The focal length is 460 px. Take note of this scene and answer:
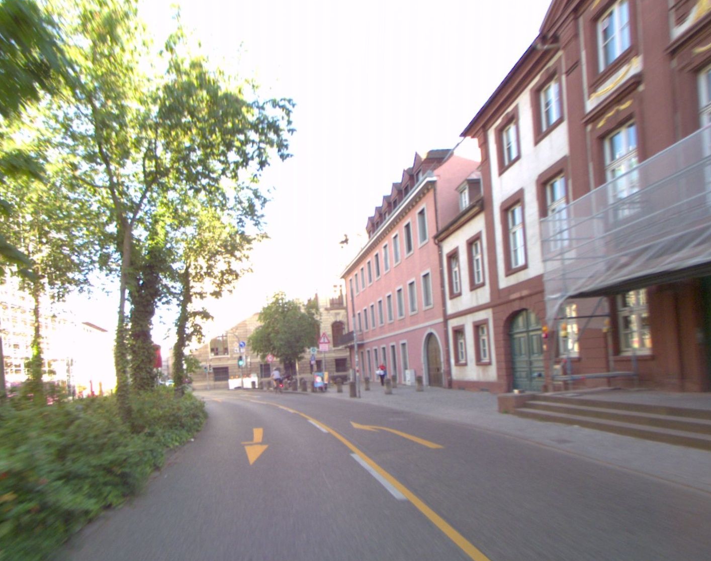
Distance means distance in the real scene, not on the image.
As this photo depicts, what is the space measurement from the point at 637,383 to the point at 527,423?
2.66 metres

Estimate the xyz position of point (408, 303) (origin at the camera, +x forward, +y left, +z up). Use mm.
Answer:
(30402, -3134, -1623)

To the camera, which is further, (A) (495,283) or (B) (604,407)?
(A) (495,283)

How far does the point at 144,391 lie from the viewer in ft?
41.3

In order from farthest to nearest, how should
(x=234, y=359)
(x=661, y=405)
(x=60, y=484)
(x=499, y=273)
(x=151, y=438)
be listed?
(x=234, y=359) → (x=499, y=273) → (x=661, y=405) → (x=151, y=438) → (x=60, y=484)

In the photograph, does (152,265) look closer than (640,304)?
No

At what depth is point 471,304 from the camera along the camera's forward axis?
71.9 ft

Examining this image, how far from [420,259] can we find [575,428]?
1887 centimetres

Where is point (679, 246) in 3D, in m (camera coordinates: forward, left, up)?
(10.58, -6.29, 0.52)

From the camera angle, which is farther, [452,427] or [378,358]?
[378,358]

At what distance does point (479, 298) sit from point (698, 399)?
35.8 ft

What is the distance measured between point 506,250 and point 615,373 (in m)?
7.40

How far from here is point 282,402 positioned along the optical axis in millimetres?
23269

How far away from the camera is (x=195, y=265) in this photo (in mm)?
17926

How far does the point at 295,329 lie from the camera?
3530 centimetres

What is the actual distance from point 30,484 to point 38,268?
1578cm

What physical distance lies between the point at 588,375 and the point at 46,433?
13.6 metres

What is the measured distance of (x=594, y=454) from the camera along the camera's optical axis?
8159mm

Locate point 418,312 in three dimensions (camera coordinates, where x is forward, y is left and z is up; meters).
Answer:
(28.50, -3.56, -2.02)

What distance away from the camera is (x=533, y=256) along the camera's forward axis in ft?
56.3

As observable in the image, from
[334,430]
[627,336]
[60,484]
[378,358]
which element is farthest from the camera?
[378,358]

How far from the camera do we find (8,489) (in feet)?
9.38

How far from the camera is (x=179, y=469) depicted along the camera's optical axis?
7.19 m
